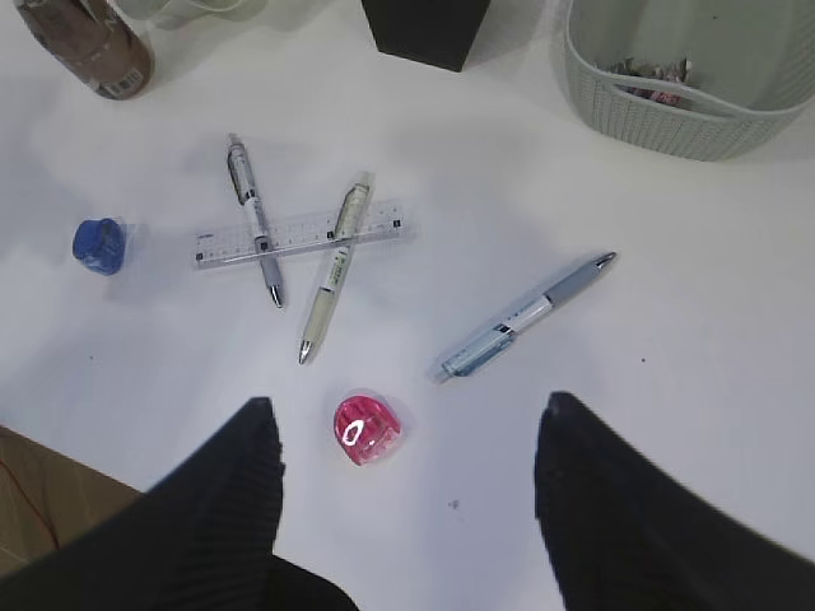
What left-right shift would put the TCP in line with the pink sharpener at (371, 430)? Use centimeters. left by 1.7cm
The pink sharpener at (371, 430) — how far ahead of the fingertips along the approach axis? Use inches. 9.0in
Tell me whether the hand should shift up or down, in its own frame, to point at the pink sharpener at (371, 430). down
